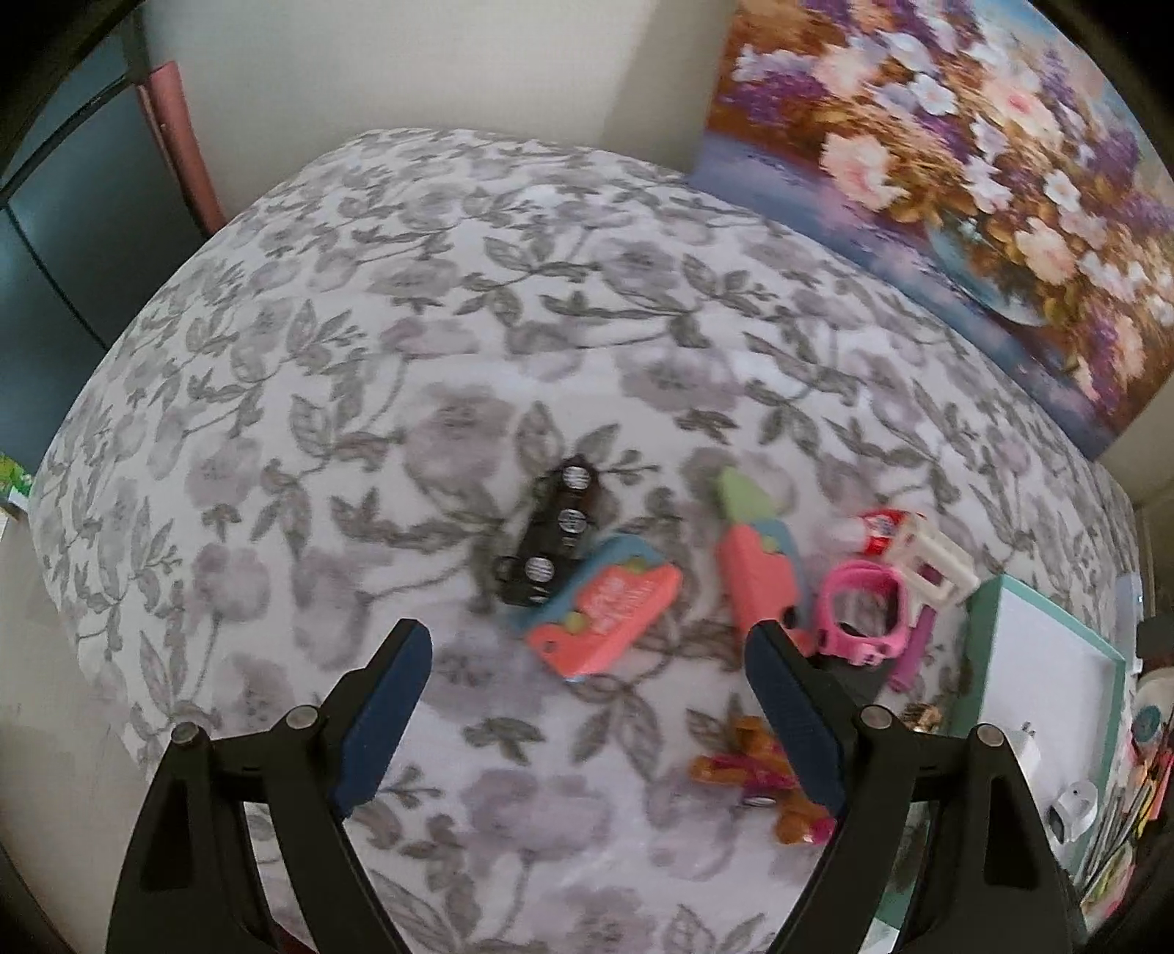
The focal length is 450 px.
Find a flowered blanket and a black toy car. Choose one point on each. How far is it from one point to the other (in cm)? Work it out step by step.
Flowered blanket: at (303, 455), depth: about 23.0 cm
Black toy car: at (544, 561), depth: about 18.6 cm
Difference in the image plane: about 16.0 cm
Depth difference = 23.0 - 18.6 = 4.4 cm
Straight-line distance = sqrt(difference in the image plane^2 + depth difference^2) = sqrt(16.0^2 + 4.4^2) = 16.6 cm
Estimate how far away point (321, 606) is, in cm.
19.8
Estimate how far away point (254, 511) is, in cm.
21.5
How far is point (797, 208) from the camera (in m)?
0.33
